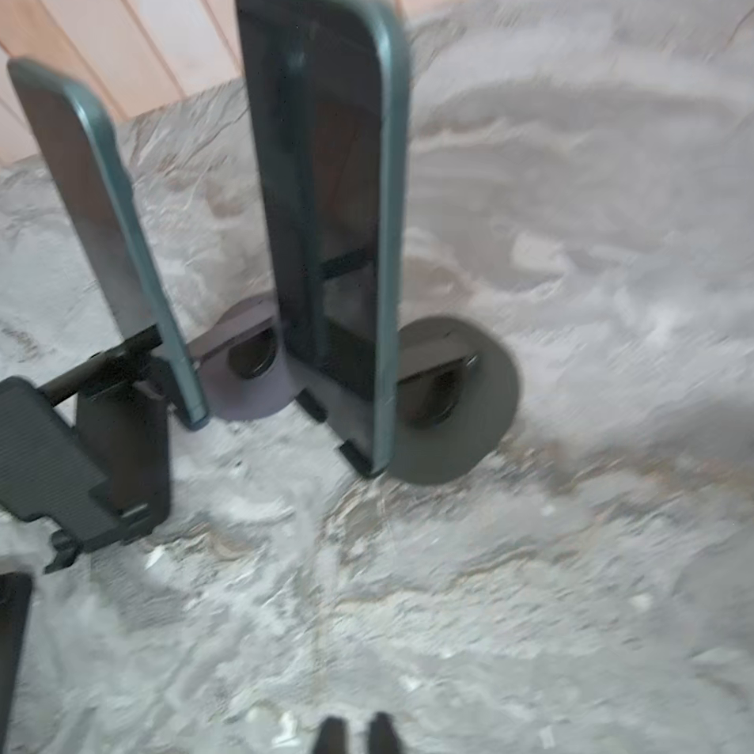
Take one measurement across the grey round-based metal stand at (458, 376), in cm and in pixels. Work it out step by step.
Real size ≈ 8.0 cm
Edges: (449, 480), (464, 320)
Size in the image = sqrt((464 - 449)^2 + (480 - 320)^2) = 161 px
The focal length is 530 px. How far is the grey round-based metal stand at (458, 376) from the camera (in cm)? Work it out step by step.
Depth = focal length * real size / size in the image = 530 * 8.0 / 161 = 26.3 cm
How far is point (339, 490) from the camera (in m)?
0.266
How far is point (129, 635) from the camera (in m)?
0.284
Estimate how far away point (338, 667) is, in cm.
23.5
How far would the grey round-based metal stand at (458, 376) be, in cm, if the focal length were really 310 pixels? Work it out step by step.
Depth = focal length * real size / size in the image = 310 * 8.0 / 161 = 15.4 cm
